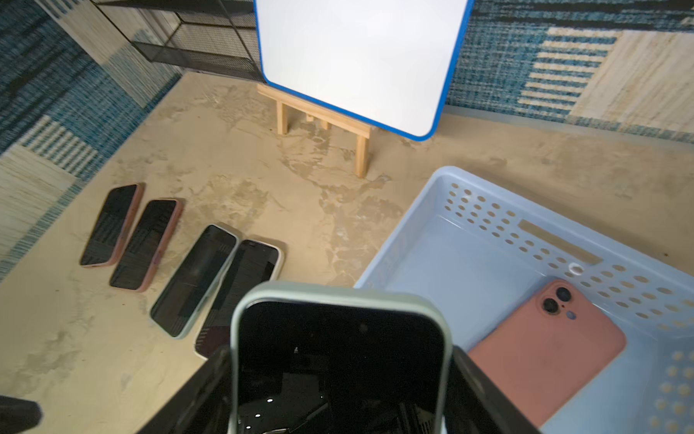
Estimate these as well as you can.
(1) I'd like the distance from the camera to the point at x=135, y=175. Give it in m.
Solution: 0.524 meters
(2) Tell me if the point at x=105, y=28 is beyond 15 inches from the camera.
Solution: yep
